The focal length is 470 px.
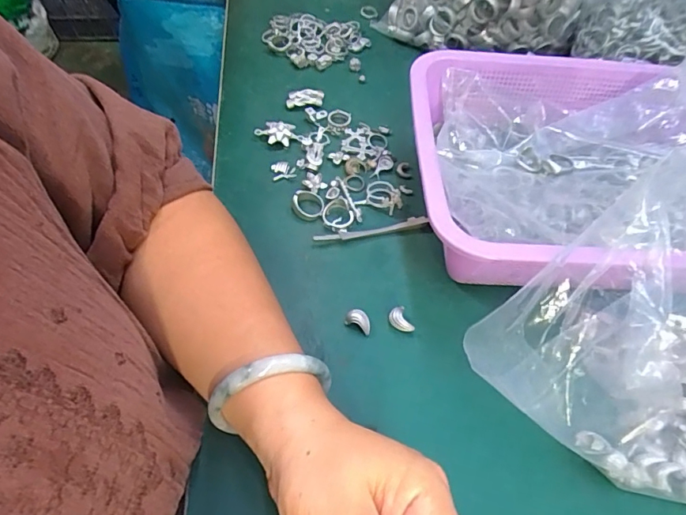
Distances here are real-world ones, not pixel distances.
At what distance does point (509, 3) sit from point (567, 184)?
21.0 centimetres

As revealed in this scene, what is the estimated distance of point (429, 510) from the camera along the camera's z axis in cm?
19.2

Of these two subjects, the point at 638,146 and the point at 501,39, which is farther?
the point at 501,39

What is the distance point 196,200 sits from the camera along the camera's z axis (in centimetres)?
30.9

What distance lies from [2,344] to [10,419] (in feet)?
0.08

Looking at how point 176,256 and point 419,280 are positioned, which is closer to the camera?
point 176,256

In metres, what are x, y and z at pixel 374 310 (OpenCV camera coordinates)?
(0.023, 0.039, 0.342)

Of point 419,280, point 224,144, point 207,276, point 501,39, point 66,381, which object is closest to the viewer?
point 66,381

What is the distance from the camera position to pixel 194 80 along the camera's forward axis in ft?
2.60

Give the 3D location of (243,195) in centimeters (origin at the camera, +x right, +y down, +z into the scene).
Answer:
(-8.5, -5.3, 40.4)

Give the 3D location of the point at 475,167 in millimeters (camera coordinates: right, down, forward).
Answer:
(107, -73, 378)

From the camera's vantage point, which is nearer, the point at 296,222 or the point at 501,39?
the point at 296,222

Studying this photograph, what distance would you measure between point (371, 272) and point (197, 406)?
0.16 m

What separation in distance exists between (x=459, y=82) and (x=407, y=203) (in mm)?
114

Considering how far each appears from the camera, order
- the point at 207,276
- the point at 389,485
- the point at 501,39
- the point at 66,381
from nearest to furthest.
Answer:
the point at 66,381 → the point at 389,485 → the point at 207,276 → the point at 501,39

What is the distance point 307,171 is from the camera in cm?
41.5

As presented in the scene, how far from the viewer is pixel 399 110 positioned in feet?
1.58

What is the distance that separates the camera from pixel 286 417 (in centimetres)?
22.5

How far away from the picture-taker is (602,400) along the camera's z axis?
0.937 ft

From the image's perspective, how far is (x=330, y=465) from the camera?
0.20m

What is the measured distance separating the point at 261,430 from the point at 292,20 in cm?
48.4

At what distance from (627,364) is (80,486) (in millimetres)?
278

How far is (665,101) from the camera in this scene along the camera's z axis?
400mm
